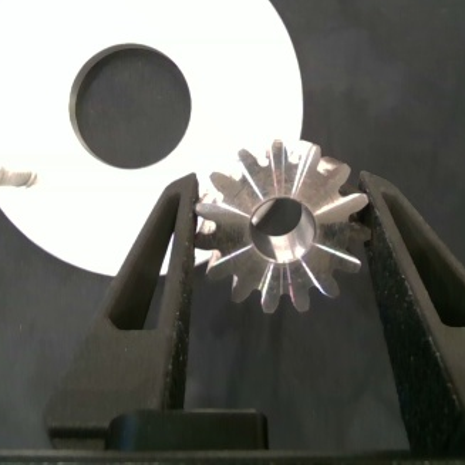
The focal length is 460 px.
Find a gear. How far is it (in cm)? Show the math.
Pixel: (282, 260)
Opposite edges: (282, 142), (282, 293)
Apparent span = 293 - 142 = 151 px
Physical span ≈ 3.6 cm
Depth = focal length * physical span / apparent span = 460 * 3.6 / 151 = 11.0 cm
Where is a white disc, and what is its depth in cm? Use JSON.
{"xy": [67, 16], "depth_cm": 18.8}
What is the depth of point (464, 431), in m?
0.064
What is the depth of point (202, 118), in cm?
18.7
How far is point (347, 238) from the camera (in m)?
0.109
